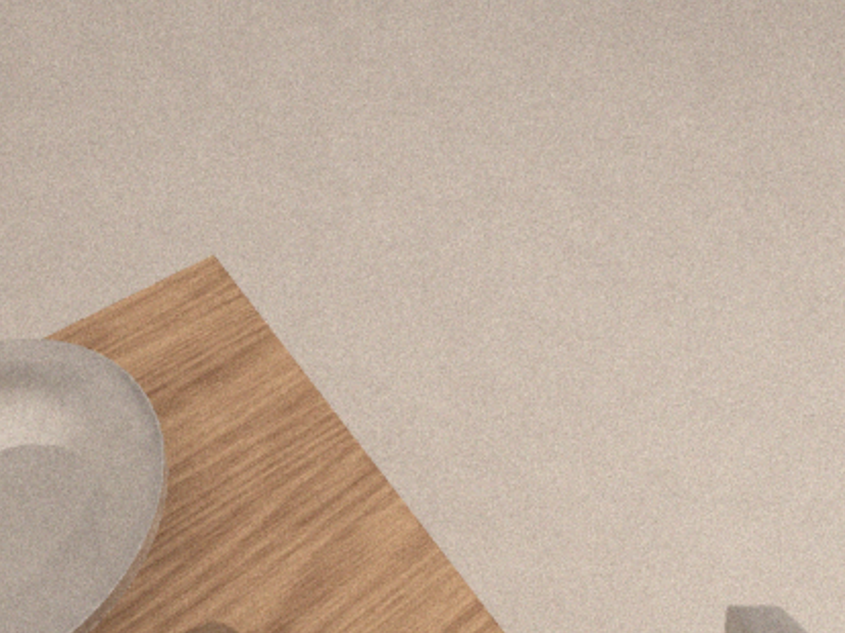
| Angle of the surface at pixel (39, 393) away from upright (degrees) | 52 |
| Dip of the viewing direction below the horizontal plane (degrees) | 54 |
